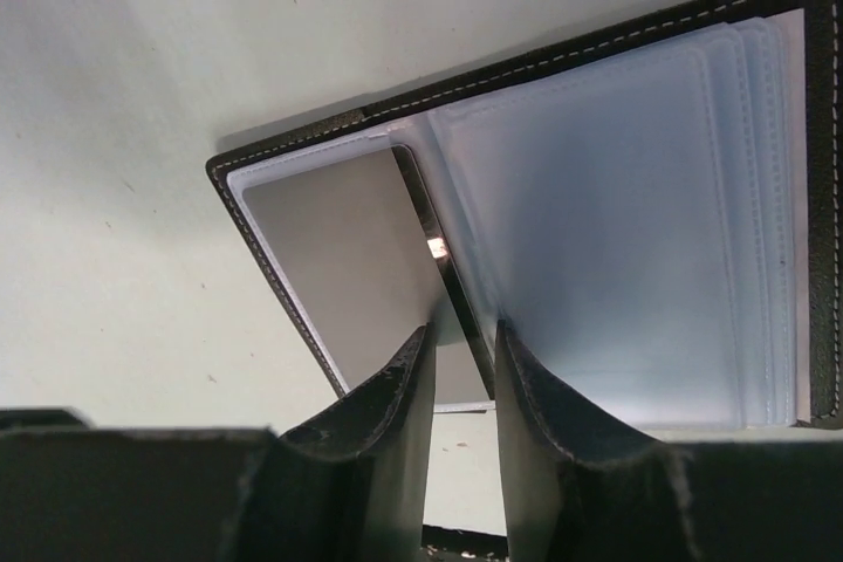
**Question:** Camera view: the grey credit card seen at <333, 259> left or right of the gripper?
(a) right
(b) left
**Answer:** b

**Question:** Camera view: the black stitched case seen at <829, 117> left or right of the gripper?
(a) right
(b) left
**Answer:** a

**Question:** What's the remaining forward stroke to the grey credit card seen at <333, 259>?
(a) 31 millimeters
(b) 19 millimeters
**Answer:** b

